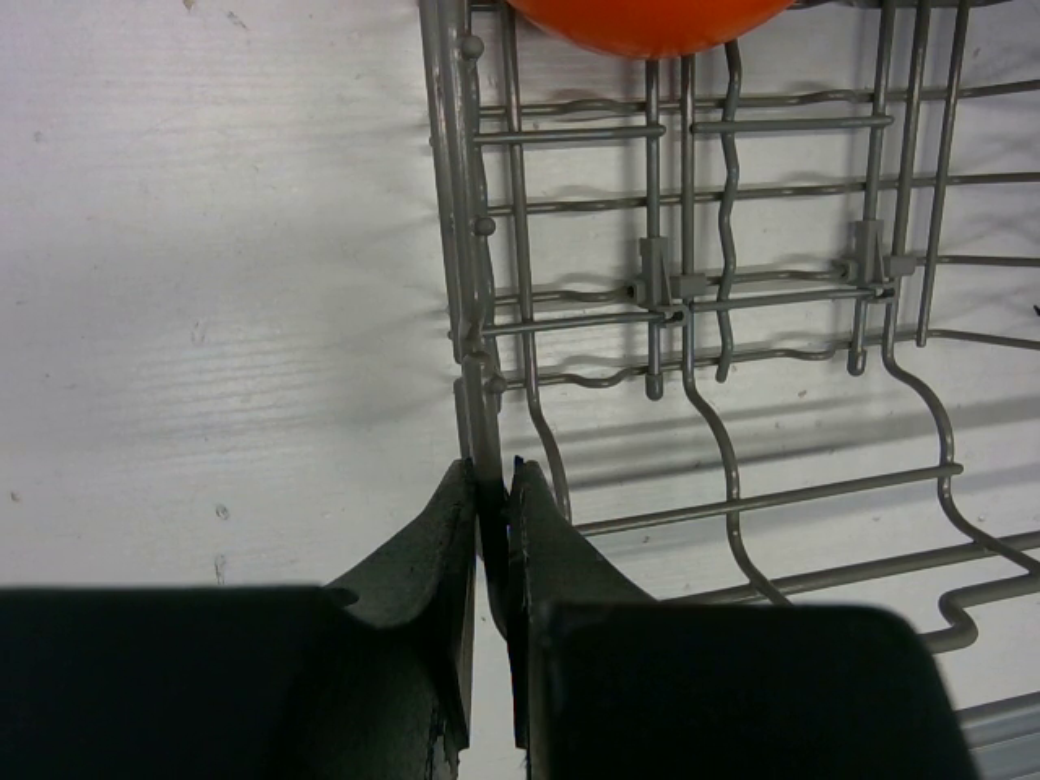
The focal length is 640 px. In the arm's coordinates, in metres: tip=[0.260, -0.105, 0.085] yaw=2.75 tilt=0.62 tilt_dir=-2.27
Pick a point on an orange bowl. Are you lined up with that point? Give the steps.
Orange bowl: pixel (629, 28)
Spot straight below the gripper: (495, 499)
Gap right in the picture ≈ 0.045 m
Gap up in the picture ≈ 0.114 m
Picture right, in the arm's axes = (cos(yaw), sin(yaw)) = (cos(2.75), sin(2.75)) = (-0.924, 0.382)
Picture up, in the arm's axes = (-sin(yaw), cos(yaw)) = (-0.382, -0.924)
Move = gap right × picture right + gap up × picture up = 0.045 × (-0.924, 0.382) + 0.114 × (-0.382, -0.924) = (-0.085, -0.088) m
Goal = tip + move = (0.260, -0.105) + (-0.085, -0.088) = (0.175, -0.193) m
Length of the move = √((-0.085)² + (-0.088)²) = 0.122 m
Lined up (within 0.02 m)? 0.122 ≥ 0.02, so no
